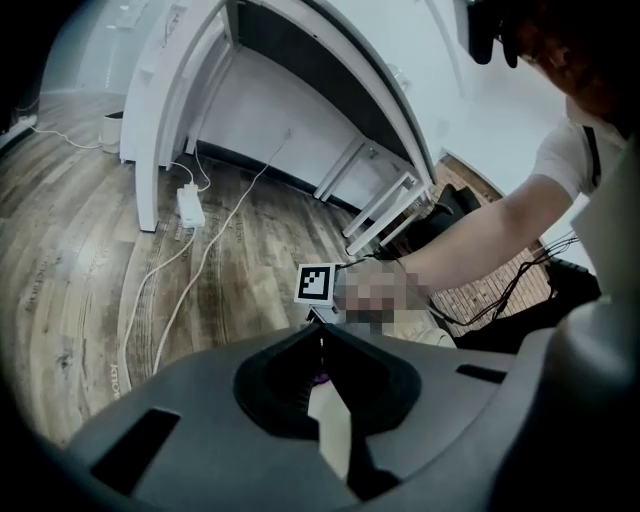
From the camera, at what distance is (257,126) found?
77.1cm

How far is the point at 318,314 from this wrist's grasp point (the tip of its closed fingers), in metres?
0.106

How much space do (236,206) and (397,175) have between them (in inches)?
40.86

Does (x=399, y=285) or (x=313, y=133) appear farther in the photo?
(x=313, y=133)

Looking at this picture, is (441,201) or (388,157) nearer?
(388,157)

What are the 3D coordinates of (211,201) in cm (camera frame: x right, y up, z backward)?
(-50.4, 23.1, -59.3)

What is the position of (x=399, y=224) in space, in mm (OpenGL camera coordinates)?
(988, 340, -1770)

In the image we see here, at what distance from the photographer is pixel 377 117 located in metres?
0.511

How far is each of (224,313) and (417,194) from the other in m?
1.074

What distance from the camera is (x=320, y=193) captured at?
4.613ft

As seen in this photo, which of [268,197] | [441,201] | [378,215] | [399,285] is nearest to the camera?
[399,285]

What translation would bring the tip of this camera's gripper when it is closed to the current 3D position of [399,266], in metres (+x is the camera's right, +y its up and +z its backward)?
(0.108, 0.031, -0.098)

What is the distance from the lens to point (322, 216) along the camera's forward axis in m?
1.229

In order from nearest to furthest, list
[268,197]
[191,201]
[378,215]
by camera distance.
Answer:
[191,201]
[268,197]
[378,215]

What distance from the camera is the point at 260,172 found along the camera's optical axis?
1.024 meters

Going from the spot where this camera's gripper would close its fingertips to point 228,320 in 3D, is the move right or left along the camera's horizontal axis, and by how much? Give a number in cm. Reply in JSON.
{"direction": "left", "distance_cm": 26.8}

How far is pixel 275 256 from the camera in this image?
0.639 meters

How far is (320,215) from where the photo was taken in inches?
47.76

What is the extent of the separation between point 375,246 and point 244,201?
1.346 m

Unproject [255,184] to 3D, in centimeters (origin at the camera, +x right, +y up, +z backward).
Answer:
(-43.4, 44.6, -91.5)

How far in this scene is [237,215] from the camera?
64.6cm

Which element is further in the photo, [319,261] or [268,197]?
[268,197]

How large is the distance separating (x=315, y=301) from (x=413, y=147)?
68.8cm

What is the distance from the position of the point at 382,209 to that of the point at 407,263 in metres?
1.847

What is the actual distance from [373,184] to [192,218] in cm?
167.1

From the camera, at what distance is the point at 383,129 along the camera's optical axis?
598mm

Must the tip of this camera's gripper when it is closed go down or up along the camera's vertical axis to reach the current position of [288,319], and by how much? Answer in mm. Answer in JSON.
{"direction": "down", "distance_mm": 180}
